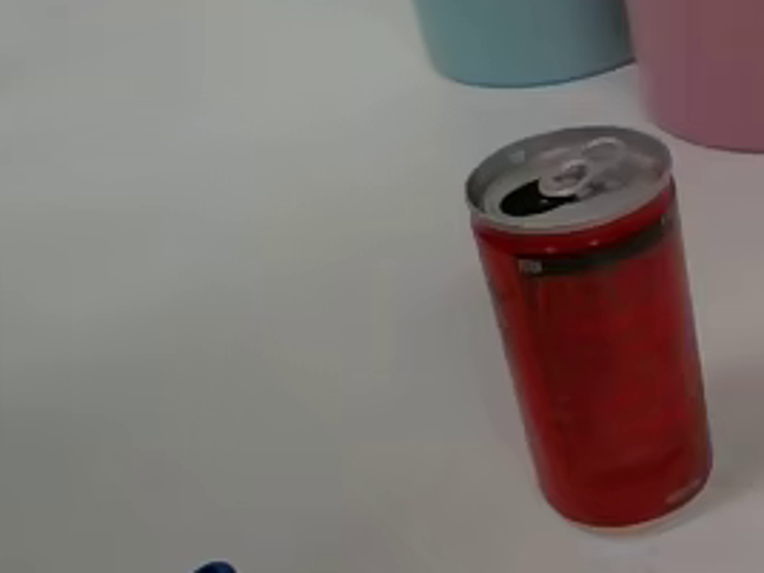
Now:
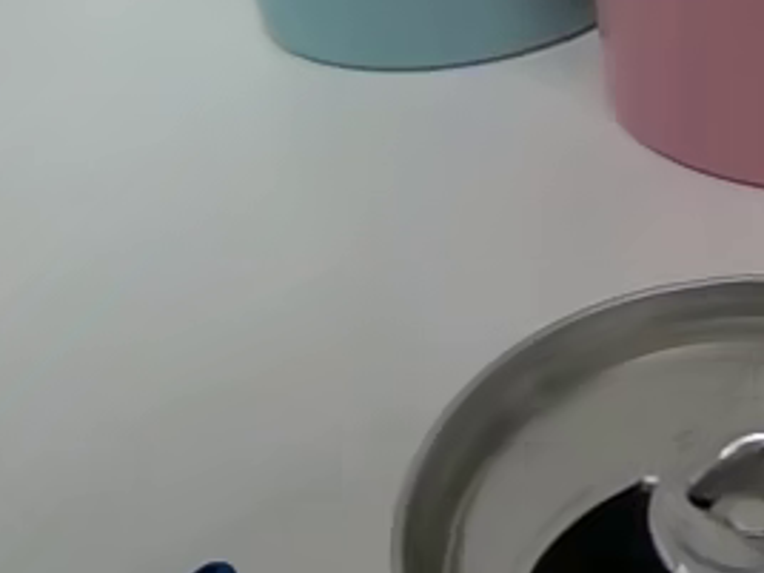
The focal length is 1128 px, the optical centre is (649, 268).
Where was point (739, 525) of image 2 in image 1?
[558, 183]
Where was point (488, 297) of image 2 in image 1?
hidden
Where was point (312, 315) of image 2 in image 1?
[451, 218]
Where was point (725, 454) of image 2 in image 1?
[559, 167]
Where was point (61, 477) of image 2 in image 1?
[318, 292]
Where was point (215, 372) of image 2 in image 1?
[397, 246]
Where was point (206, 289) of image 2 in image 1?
[392, 207]
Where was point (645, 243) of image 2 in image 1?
hidden
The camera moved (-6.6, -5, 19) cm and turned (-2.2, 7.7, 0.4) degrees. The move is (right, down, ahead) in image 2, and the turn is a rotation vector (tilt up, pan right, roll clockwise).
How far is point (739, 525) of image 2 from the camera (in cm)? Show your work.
Same point in image 1: (558, 183)
Lens distortion: small
With the camera's turn undone = (558, 183) rotated by (2.2, -7.7, -0.4) degrees = (401, 138)
Shift in y = 138 - 525 = -387 px
Pixels from centre = 138 - 268 = -130 px
Depth = (focal length * move down - pixels from centre * move ahead) / shift = (1128 * (-5) - (-130) * 19) / (-387) = (-5640 - (-2470)) / (-387) = -3170 / (-387) = 8.2 cm
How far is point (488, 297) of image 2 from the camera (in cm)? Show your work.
Same point in image 1: hidden, so can't triangulate
Depth by eye: about 27.6 cm
